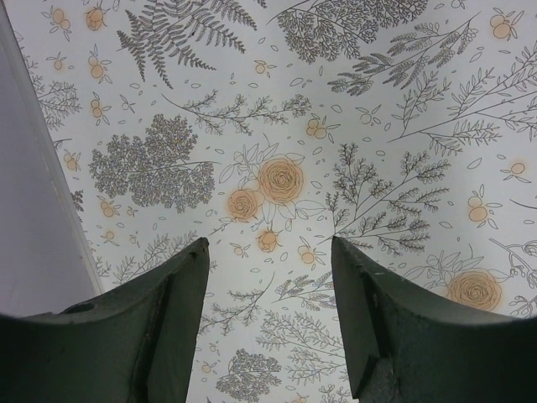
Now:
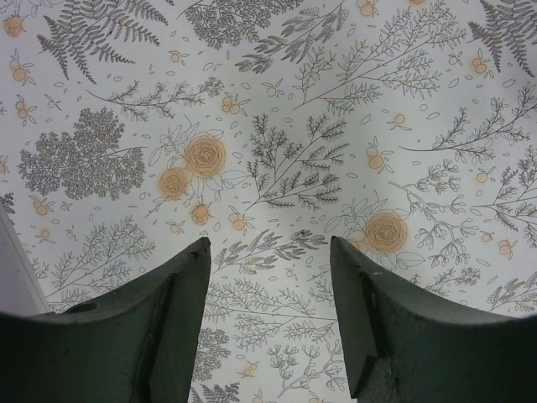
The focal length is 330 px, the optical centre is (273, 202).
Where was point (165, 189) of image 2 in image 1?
[233, 209]
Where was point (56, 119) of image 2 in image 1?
[129, 122]
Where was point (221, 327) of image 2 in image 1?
[275, 356]
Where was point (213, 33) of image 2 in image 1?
[307, 43]
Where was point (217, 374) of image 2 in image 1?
[265, 398]
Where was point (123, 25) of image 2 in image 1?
[207, 26]
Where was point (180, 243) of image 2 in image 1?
[243, 266]
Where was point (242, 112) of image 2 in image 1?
[329, 137]
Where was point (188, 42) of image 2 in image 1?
[277, 52]
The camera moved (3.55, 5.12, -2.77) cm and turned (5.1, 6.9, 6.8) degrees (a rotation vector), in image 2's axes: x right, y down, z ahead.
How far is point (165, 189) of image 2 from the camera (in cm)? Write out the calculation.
Same point in image 1: (233, 209)
Lens distortion: small
Without the rotation = (233, 209) rotated by (-5.1, -6.9, -6.8) degrees = (194, 246)
Disparity in y = 246 - 189 = 57 px
Pixels from centre = 246 - 202 = 44 px
Depth = (focal length * move down - pixels from centre * move ahead) / disparity = (330 * 5.12 - 44 * (-2.77)) / 57 = (1689.6 - (-121.88)) / 57 = 1811.48 / 57 = 31.8 cm
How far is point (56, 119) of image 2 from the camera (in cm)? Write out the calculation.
Same point in image 1: (129, 122)
Lens distortion: small
Without the rotation = (129, 122) rotated by (-5.1, -6.9, -6.8) degrees = (74, 169)
Disparity in y = 169 - 119 = 50 px
Pixels from centre = 169 - 202 = -33 px
Depth = (focal length * move down - pixels from centre * move ahead) / disparity = (330 * 5.12 - (-33) * (-2.77)) / 50 = (1689.6 - 91.41) / 50 = 1598.19 / 50 = 32.0 cm
